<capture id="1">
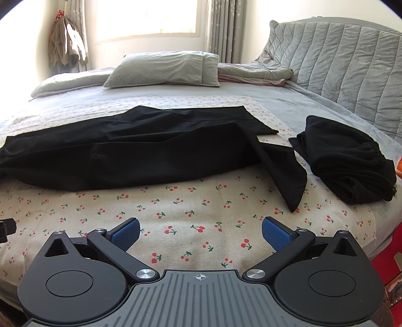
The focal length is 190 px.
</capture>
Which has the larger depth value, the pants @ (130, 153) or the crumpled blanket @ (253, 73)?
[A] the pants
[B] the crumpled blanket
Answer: [B] the crumpled blanket
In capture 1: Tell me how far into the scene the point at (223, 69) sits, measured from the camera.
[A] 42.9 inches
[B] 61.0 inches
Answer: [A] 42.9 inches
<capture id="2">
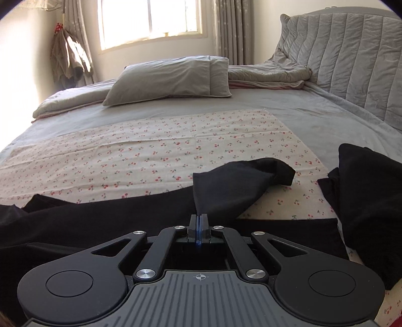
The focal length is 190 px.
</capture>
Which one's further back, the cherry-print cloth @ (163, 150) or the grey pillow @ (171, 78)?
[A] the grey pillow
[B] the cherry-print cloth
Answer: [A] the grey pillow
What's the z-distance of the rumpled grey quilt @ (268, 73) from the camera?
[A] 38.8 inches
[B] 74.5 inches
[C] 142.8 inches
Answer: [A] 38.8 inches
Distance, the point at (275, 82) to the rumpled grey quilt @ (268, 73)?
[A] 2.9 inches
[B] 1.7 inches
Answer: [A] 2.9 inches
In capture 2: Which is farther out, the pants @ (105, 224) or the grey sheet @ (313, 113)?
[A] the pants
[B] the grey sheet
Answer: [B] the grey sheet
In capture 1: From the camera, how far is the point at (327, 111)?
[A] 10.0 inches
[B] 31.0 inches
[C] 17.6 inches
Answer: [B] 31.0 inches
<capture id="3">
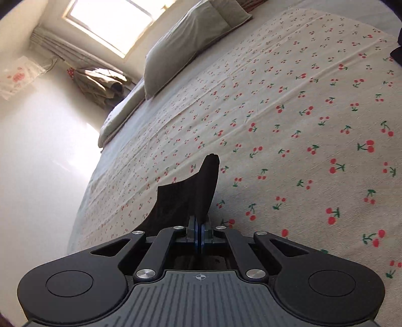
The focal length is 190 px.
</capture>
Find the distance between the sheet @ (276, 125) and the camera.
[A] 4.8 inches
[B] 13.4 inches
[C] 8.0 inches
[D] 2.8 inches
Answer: [C] 8.0 inches
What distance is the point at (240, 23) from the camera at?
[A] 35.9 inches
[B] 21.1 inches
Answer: [B] 21.1 inches
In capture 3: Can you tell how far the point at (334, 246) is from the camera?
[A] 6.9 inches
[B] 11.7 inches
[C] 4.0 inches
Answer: [C] 4.0 inches
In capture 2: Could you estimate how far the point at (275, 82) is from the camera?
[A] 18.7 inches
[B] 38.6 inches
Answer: [B] 38.6 inches
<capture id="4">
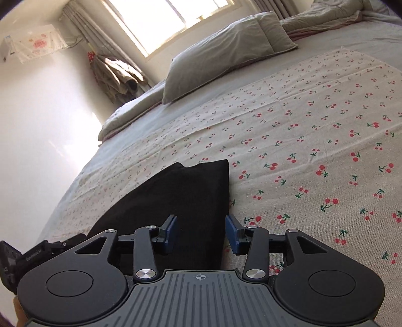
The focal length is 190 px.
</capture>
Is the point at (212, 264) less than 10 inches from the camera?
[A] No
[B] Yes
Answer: [B] Yes
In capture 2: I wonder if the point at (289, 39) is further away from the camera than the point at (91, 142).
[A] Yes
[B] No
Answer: [A] Yes
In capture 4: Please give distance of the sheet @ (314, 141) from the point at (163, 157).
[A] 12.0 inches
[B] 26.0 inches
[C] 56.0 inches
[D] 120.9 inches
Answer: [A] 12.0 inches
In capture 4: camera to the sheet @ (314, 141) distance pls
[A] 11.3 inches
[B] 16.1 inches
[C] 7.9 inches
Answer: [C] 7.9 inches
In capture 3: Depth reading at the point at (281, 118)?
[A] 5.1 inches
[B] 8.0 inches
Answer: [B] 8.0 inches
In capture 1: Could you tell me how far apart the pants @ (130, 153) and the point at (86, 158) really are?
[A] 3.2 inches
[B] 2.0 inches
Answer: [A] 3.2 inches
